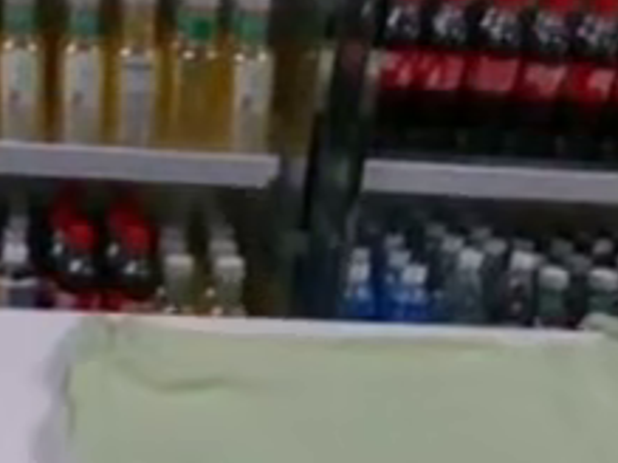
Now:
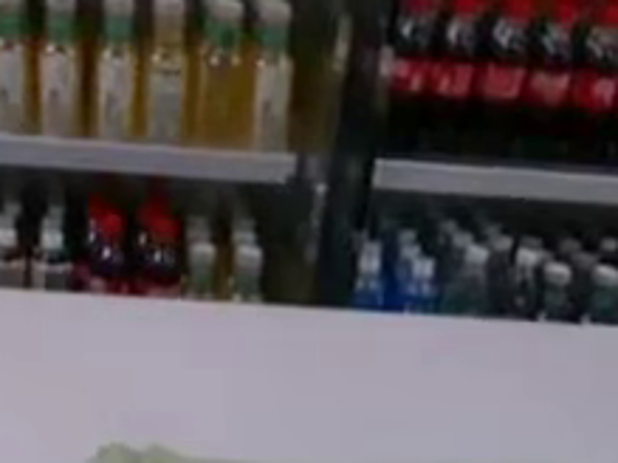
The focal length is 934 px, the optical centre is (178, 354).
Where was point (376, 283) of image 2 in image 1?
[365, 292]
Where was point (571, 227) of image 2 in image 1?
[562, 228]
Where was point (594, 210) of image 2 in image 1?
[586, 209]
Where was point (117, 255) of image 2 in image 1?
[87, 268]
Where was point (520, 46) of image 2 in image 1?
[513, 36]
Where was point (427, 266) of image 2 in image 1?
[418, 273]
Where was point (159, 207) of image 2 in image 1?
[131, 215]
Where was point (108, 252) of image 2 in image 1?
[77, 265]
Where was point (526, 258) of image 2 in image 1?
[521, 261]
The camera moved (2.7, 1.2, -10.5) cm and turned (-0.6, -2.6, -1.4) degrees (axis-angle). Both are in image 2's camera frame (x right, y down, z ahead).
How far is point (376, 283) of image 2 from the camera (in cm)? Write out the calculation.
In image 1: (365, 292)
Lens distortion: small
Without the rotation = (365, 292) rotated by (0.6, 2.6, 1.4) degrees = (411, 287)
Disparity in x = 411 − 376 = 35 px
Pixels from centre = 411 − 178 = 233 px
Depth = (focal length × move right − pixels from centre × move ahead) ÷ disparity = (934 × 2.7 − 233 × (-10.5)) ÷ 35 = (2521.8 − (-2446.5)) ÷ 35 = 4968.3 ÷ 35 = 142.0 cm
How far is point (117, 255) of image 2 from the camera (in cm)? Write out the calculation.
In image 1: (87, 268)
Lens distortion: small
Without the rotation = (87, 268) rotated by (0.6, 2.6, 1.4) degrees = (132, 257)
Disparity in x = 132 − 117 = 15 px
Pixels from centre = 132 − 178 = -46 px
Depth = (focal length × move right − pixels from centre × move ahead) ÷ disparity = (934 × 2.7 − (-46) × (-10.5)) ÷ 15 = (2521.8 − 483) ÷ 15 = 2038.8 ÷ 15 = 135.9 cm
